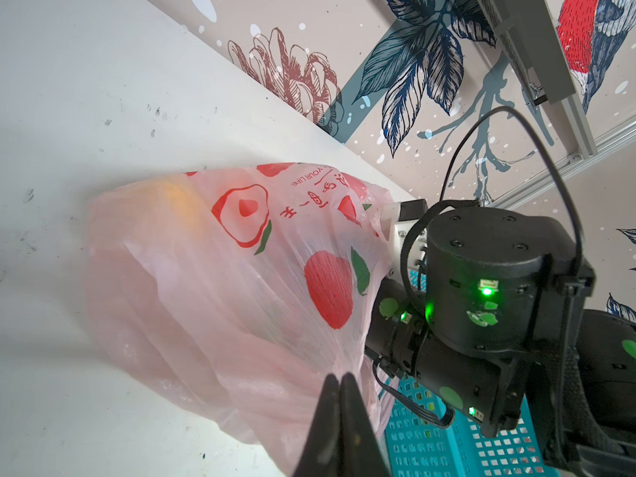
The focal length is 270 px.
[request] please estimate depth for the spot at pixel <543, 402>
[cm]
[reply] 13.5 centimeters.
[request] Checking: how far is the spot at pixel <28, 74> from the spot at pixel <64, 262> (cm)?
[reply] 18.5 centimeters.
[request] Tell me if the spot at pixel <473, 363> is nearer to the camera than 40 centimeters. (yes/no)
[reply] Yes.
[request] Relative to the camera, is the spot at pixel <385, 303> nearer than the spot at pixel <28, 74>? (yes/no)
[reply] Yes.
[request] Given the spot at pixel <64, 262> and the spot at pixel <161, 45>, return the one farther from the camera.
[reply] The spot at pixel <161, 45>.
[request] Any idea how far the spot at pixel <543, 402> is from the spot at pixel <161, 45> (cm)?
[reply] 55.6 centimeters.
